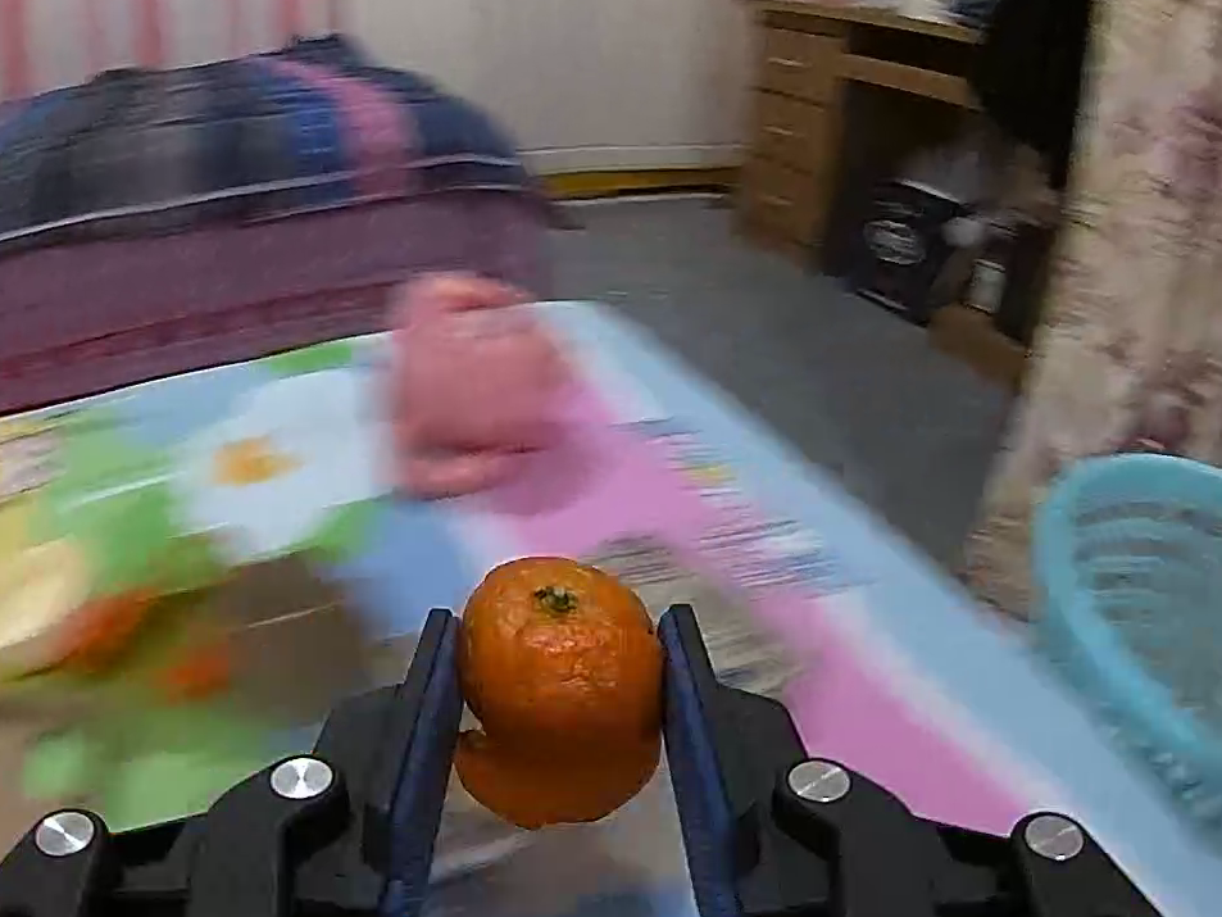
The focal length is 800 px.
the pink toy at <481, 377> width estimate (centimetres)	7.8
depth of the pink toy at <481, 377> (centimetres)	33.5
